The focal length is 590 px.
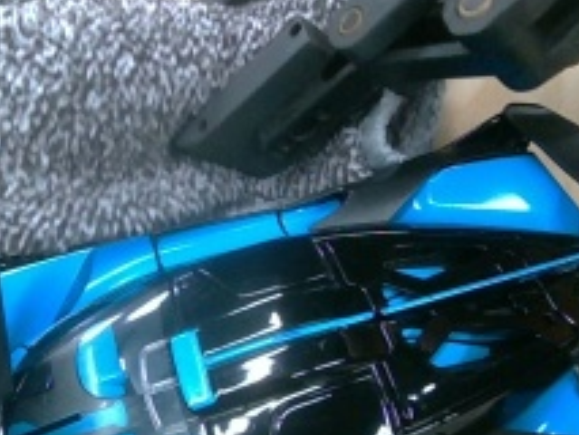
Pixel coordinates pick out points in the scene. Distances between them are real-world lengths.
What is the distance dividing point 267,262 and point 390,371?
2.6 centimetres

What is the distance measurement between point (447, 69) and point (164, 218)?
0.198 feet

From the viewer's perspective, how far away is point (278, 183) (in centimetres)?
13.4

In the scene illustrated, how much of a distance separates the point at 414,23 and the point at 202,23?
4.1 cm

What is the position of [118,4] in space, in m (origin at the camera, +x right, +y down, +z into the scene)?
(-0.034, -0.042, 0.115)

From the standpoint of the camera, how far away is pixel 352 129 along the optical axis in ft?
0.428

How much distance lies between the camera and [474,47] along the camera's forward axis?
0.304ft

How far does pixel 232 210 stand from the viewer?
0.423 ft

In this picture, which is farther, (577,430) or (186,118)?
(186,118)

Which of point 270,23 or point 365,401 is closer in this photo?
point 365,401

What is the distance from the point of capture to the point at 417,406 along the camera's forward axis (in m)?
0.087

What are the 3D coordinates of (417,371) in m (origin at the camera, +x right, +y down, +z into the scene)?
(0.019, 0.023, 0.090)

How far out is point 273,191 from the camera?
0.134 meters

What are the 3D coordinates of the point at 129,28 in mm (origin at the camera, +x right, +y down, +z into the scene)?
(-31, -36, 112)

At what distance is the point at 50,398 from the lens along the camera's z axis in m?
0.089

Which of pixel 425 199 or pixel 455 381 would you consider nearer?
pixel 455 381

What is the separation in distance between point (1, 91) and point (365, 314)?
75mm

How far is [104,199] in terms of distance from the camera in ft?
0.376

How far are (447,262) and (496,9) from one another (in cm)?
4.1

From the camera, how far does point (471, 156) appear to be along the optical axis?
119 mm

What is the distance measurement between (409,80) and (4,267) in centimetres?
8.0
